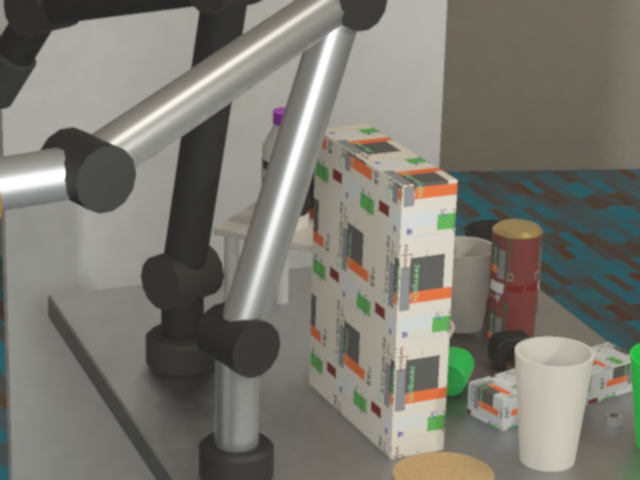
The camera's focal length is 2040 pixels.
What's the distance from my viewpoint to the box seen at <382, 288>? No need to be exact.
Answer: 6 ft
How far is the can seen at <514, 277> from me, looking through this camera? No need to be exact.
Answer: 7 ft
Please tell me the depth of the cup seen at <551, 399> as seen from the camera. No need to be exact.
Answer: 6 ft
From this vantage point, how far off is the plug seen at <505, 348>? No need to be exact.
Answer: 7 ft
